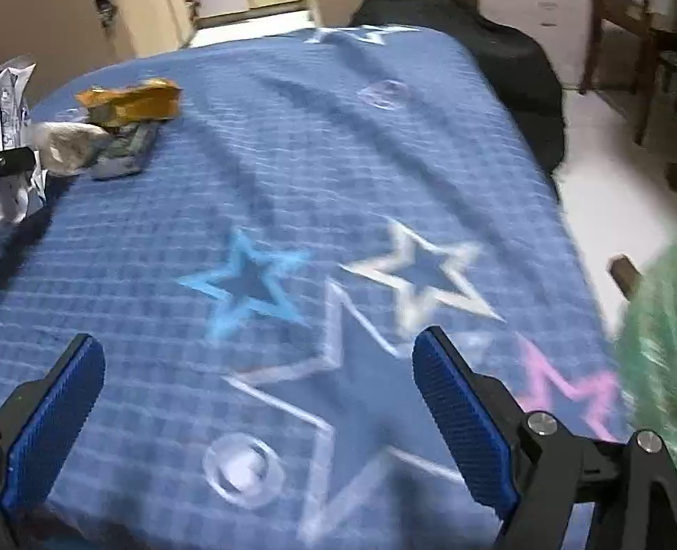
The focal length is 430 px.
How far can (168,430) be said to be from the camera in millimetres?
166

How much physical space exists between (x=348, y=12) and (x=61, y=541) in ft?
5.92

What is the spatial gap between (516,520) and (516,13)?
169.2 cm

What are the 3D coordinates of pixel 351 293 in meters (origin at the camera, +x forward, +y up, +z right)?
(0.210, -0.009, 0.007)

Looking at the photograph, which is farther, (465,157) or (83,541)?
(465,157)

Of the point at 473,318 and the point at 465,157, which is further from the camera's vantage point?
the point at 465,157

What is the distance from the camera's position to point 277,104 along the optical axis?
35.3 cm

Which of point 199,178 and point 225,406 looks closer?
point 225,406

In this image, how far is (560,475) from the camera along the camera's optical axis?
0.07 meters

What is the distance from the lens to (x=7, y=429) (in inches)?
2.40

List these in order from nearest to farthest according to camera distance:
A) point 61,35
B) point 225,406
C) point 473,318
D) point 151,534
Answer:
point 151,534 → point 225,406 → point 473,318 → point 61,35

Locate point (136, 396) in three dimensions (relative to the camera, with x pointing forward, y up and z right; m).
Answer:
(0.177, -0.059, -0.091)

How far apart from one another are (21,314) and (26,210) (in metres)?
0.09

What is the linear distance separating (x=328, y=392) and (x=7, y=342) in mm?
193

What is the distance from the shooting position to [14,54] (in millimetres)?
702

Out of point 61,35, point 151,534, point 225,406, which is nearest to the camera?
point 151,534

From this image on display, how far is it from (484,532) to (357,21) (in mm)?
1547

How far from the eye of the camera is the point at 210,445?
162 mm

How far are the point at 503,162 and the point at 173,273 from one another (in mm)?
223

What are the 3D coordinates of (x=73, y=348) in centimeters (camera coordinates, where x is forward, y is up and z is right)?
(9.1, -2.0, -6.4)

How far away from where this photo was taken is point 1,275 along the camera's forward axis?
0.774ft

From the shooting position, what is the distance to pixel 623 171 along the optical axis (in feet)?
3.60

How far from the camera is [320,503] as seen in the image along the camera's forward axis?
144 mm
